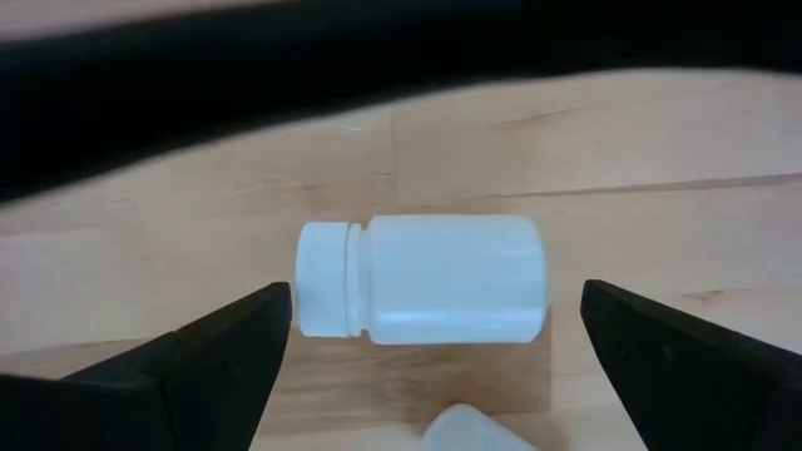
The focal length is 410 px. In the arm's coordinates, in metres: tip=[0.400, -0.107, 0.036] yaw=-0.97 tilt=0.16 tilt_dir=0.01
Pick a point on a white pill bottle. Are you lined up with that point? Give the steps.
White pill bottle: pixel (420, 278)
Going straight down, the gripper lands at: (439, 294)
Error right in the picture: about -0.005 m
Error up in the picture: about 0.005 m
Picture right, in the arm's axes = (cos(yaw), sin(yaw)) = (cos(-0.97), sin(-0.97)) = (0.565, -0.825)
Picture up, in the arm's axes = (-sin(yaw), cos(yaw)) = (0.825, 0.565)
Move = error right * picture right + error up * picture up = -0.005 * (0.565, -0.825) + 0.005 * (0.825, 0.565) = (0.001, 0.007) m
New position = tip + move = (0.400, -0.107) + (0.001, 0.007) = (0.401, -0.100) m
Distance to move = sqrt(0.001^2 + 0.007^2) = 0.007 m
Lined up (within 0.02 m)? 0.007 < 0.02, so yes
